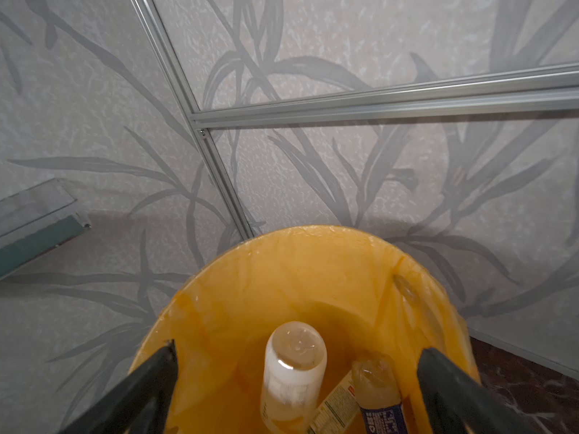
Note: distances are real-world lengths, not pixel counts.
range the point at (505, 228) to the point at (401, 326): 20.9cm
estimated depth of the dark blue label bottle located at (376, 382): 32.1cm
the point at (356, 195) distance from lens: 45.6cm
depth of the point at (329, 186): 48.9cm
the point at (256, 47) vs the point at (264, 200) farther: The point at (264, 200)
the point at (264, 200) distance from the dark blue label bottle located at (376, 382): 46.3cm
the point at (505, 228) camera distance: 32.6cm
